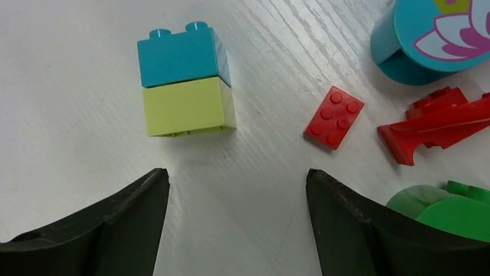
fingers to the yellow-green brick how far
3.9 cm.
